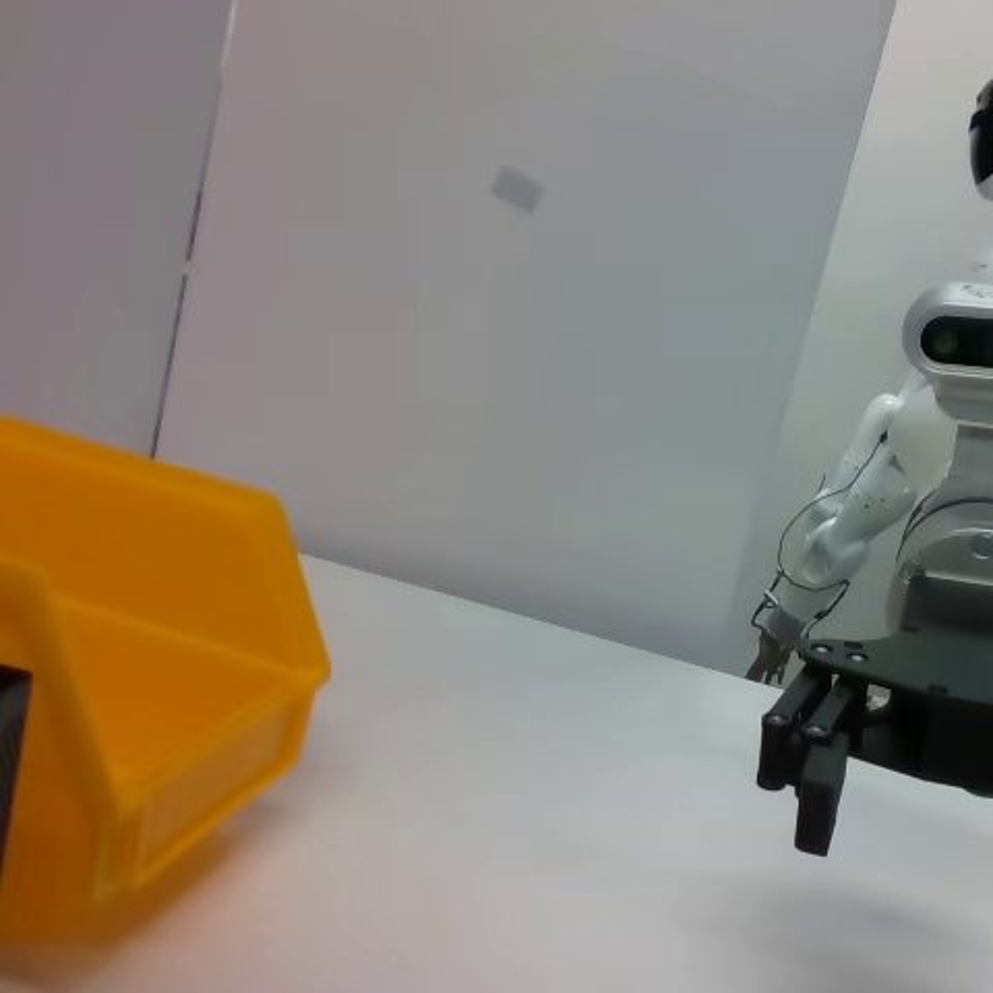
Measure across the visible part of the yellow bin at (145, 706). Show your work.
Actual span: about 15.3 cm
Opposite edges: (165, 466), (165, 894)
Span in pixels = 894 - 466 = 428 px
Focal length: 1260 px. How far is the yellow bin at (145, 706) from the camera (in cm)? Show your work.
Depth = focal length * actual span / span in pixels = 1260 * 15.3 / 428 = 45.0 cm
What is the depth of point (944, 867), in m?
0.594
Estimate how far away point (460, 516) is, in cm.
83.2
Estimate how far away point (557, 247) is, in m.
0.799
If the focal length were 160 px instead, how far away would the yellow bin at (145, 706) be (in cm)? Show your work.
Depth = focal length * actual span / span in pixels = 160 * 15.3 / 428 = 5.7 cm
